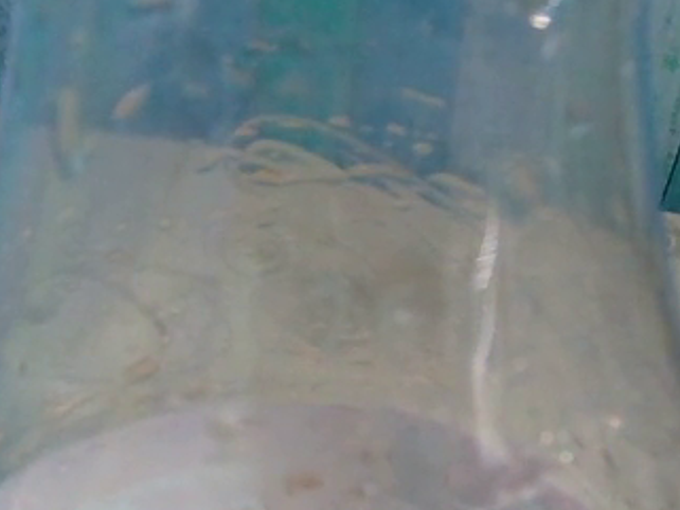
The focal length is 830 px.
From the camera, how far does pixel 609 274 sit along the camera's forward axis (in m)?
0.487

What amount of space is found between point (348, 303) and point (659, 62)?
0.358 metres

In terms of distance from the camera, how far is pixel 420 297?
38.5 centimetres

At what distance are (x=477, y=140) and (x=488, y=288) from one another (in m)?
0.117

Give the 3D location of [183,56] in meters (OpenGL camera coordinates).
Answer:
(-0.083, 0.104, -0.446)

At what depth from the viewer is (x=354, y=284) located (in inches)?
14.77

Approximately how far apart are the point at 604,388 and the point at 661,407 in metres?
0.026

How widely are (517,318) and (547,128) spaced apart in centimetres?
17.4

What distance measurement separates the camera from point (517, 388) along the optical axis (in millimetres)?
360

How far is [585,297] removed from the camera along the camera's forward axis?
17.96 inches

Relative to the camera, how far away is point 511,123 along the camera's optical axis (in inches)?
20.27

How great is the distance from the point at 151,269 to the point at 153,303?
1.8 cm

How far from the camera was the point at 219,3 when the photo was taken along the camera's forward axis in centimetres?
45.3

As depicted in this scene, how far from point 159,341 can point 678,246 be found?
35.8cm

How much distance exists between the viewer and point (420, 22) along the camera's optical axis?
49.3 cm

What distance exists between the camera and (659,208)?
2.052 ft

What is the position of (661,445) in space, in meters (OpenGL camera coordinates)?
(0.138, -0.082, -0.360)

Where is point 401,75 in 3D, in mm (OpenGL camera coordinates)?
(33, 99, -483)
